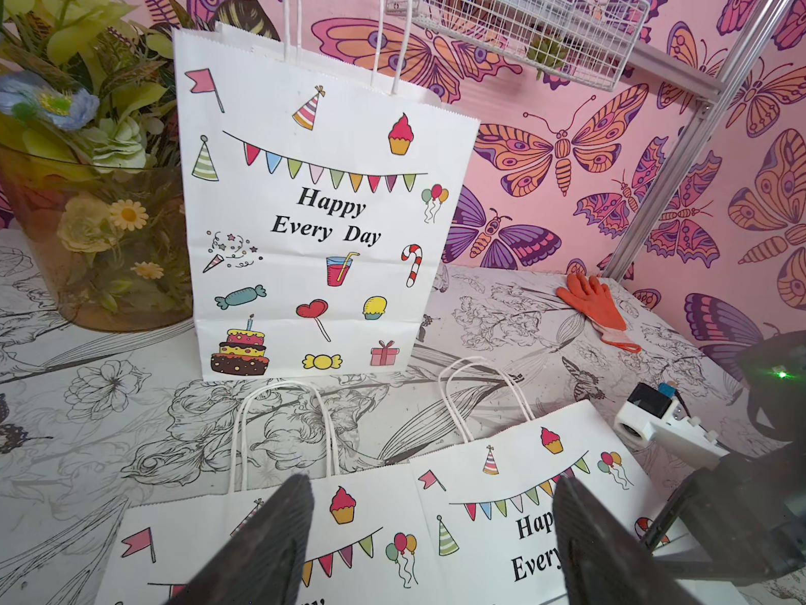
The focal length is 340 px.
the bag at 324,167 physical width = 0.204 metres
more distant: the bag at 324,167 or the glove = the glove
